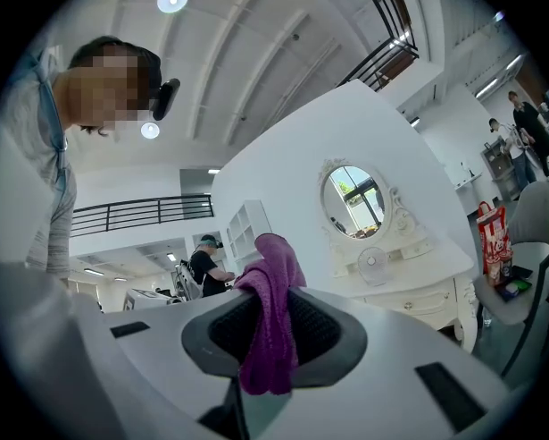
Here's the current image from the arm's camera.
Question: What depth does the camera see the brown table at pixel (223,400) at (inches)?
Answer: I can't see the brown table here.

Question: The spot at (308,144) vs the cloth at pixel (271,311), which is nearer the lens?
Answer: Of the cloth at pixel (271,311) and the spot at (308,144), the one nearer the lens is the cloth at pixel (271,311).

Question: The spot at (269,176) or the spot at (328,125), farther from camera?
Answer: Measured from the camera, the farther of the spot at (269,176) and the spot at (328,125) is the spot at (269,176).

